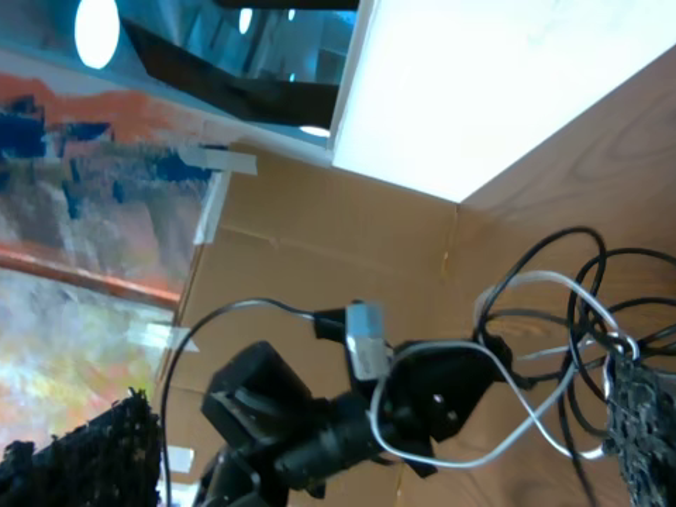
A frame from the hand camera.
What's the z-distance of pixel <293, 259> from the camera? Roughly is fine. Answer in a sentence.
It's 1.13 metres away.
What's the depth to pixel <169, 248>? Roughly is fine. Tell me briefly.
1.10 metres.
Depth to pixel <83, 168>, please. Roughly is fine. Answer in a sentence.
It's roughly 1.11 metres from the lens.
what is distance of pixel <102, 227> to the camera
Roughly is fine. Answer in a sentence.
I'd say 1.09 metres.
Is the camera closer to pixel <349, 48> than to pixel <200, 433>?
yes
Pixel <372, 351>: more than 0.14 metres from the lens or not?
yes
